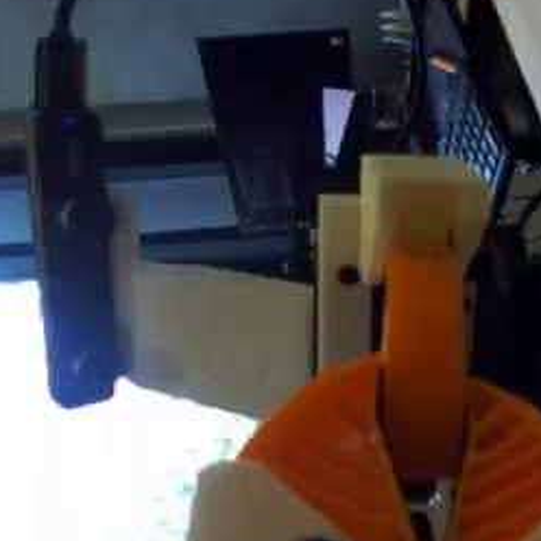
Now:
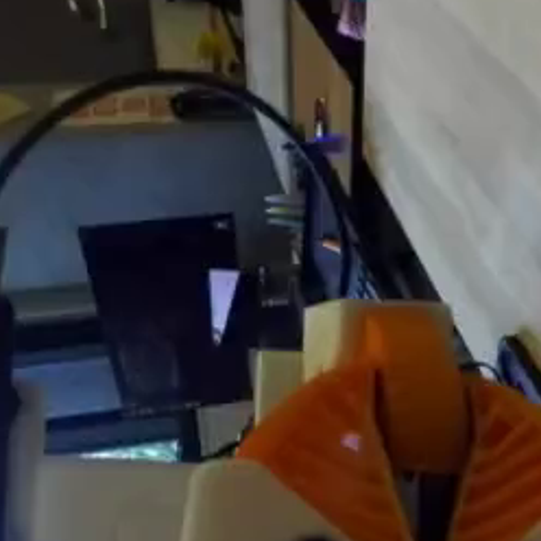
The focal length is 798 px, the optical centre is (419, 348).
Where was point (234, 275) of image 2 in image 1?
[349, 95]
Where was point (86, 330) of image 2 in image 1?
[207, 146]
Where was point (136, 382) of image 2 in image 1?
[251, 200]
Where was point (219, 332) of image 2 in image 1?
[332, 155]
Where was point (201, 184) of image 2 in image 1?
out of view
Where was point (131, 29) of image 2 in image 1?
out of view
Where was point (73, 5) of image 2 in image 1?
out of view
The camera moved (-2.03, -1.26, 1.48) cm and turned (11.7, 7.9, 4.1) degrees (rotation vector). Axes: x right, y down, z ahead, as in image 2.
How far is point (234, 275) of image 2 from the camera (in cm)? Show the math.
Same point in image 1: (349, 95)
Lens distortion: small
With the camera's turn undone = (349, 95) rotated by (-11.7, -7.9, -4.1) degrees = (229, 271)
Parallax in x = 229 - 234 = -5 px, too small to triangulate
Estimated depth ≈ 184.7 cm
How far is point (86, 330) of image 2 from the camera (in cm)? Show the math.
Same point in image 1: (207, 146)
Lens distortion: small
With the camera's turn undone = (207, 146) rotated by (-11.7, -7.9, -4.1) degrees = (83, 327)
Parallax in x = 83 - 86 = -3 px, too small to triangulate
Estimated depth ≈ 308.1 cm
